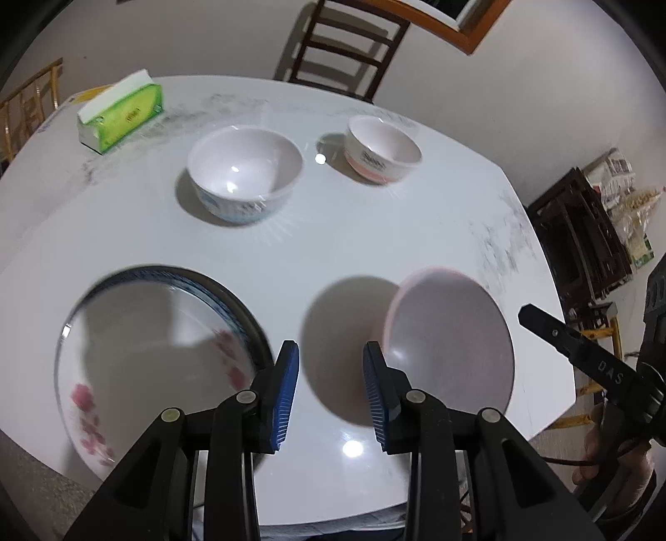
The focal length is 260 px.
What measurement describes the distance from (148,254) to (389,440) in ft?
0.833

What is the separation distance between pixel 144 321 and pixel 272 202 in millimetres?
153

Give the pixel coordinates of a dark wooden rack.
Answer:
(583,232)

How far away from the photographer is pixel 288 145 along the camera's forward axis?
242 millimetres

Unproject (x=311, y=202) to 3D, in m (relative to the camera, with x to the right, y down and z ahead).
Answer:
(-0.023, -0.096, 0.294)

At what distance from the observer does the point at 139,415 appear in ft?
0.472

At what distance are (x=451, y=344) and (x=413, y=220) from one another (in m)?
0.187

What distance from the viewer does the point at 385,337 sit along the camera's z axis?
0.168 meters

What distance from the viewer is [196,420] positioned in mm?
67

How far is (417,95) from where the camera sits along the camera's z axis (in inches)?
36.16

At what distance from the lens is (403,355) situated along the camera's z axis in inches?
9.33

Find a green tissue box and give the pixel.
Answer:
[121, 110]

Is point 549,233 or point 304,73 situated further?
point 549,233

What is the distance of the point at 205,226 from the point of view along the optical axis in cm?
23.8

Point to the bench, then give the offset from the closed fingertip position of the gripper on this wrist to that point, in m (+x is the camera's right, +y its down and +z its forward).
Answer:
(374, 232), offset (0.053, -0.096, 0.175)

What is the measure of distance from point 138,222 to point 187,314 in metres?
0.131

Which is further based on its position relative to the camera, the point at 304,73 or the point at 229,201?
the point at 304,73

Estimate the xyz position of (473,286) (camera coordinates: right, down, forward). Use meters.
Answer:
(0.129, 0.003, 0.209)

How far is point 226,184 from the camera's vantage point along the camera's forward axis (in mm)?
254
